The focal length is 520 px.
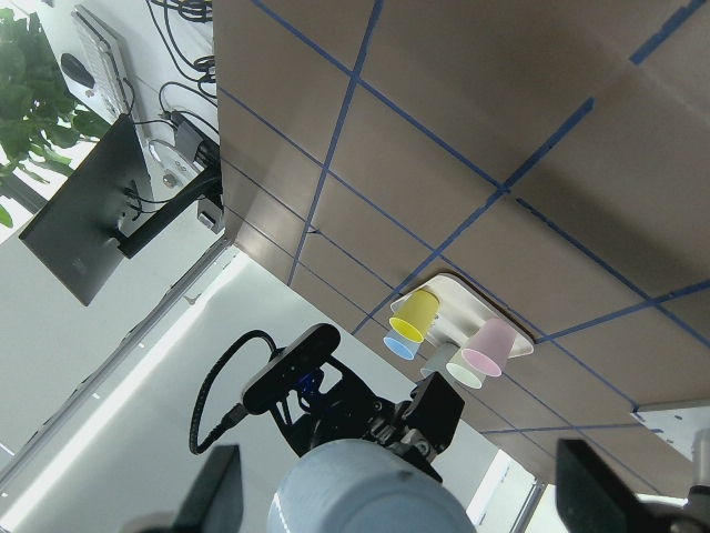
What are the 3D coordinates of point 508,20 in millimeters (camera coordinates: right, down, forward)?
(141, -229, 479)

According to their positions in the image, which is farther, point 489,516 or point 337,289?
point 489,516

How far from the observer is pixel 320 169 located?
89.9 centimetres

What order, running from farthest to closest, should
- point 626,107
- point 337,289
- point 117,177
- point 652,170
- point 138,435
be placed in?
point 138,435 → point 337,289 → point 117,177 → point 652,170 → point 626,107

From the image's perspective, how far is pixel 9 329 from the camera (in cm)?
206.9

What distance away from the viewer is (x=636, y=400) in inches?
33.79

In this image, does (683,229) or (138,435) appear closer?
(683,229)

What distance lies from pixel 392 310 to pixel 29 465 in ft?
3.385

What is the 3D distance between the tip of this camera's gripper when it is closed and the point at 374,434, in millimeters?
170

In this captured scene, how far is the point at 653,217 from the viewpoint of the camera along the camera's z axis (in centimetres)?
55.1

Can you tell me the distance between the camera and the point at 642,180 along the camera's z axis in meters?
0.525

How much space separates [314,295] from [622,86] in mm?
1081

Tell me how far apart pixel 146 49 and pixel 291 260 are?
58.1 centimetres

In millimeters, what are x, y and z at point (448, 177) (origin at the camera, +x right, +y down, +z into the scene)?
(125, -122, 705)

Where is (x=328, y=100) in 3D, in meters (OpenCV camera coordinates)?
(-0.040, -0.236, 0.734)

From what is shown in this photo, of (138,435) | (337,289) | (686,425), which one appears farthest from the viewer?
(138,435)

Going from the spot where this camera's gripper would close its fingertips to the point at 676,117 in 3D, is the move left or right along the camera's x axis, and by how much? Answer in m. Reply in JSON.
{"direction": "right", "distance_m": 0.270}

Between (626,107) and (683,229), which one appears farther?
(683,229)

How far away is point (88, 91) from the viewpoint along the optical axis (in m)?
1.497

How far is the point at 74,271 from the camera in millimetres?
1168

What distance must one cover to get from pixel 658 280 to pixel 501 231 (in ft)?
0.665

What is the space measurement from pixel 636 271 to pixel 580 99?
0.247 meters

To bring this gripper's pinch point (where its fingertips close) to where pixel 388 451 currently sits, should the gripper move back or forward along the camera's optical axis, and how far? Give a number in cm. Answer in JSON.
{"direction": "forward", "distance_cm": 10.7}

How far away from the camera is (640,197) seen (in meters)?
0.542

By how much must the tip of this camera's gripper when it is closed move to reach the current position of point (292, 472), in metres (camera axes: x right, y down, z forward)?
(-0.048, 0.058, 0.130)

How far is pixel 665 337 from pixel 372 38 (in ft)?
1.781

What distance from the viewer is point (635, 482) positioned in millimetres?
1124
